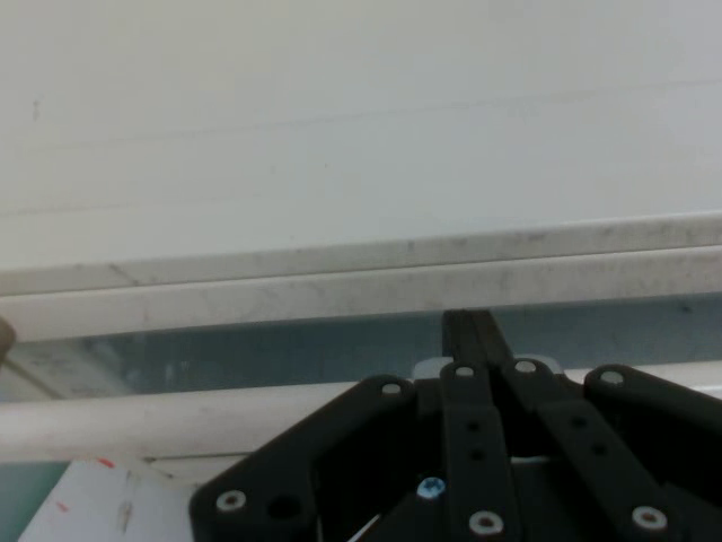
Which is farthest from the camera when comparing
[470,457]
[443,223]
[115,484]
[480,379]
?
[115,484]

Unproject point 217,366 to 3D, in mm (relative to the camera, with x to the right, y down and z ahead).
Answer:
(-108, 72, 509)

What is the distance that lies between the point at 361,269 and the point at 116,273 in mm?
82

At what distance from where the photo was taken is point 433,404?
14.4 centimetres

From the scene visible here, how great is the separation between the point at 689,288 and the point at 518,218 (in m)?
0.068

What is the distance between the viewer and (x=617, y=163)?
0.728ft

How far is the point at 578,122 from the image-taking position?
0.766ft

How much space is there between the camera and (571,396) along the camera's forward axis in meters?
0.136

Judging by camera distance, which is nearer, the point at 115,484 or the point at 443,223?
the point at 443,223

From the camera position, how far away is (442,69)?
25.6cm

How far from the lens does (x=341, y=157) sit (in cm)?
23.9

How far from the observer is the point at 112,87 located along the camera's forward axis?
0.276 metres

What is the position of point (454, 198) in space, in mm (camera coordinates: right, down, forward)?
(30, -24, 223)

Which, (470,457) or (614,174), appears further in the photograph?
(614,174)

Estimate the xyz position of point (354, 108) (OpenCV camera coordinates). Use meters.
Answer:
(-0.003, -0.059, 0.251)

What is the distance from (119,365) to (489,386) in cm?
25.8

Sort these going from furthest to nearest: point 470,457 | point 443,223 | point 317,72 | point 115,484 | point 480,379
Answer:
1. point 115,484
2. point 317,72
3. point 443,223
4. point 480,379
5. point 470,457

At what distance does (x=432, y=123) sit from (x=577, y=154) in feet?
0.165

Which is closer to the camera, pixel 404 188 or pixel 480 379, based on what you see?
pixel 480 379

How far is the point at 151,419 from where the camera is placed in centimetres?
21.1

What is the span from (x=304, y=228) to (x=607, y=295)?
0.350 feet

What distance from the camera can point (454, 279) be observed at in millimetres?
230

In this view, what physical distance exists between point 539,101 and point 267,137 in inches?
3.84
